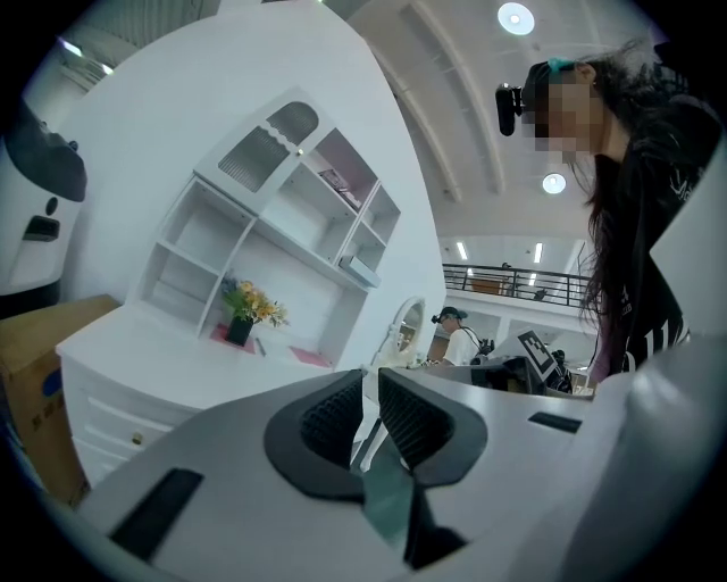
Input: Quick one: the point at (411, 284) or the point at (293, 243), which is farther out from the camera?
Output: The point at (411, 284) is the more distant one.
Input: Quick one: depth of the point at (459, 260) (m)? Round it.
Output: Roughly 5.8 m.
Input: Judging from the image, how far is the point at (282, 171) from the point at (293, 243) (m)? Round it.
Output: My estimate is 0.3 m.
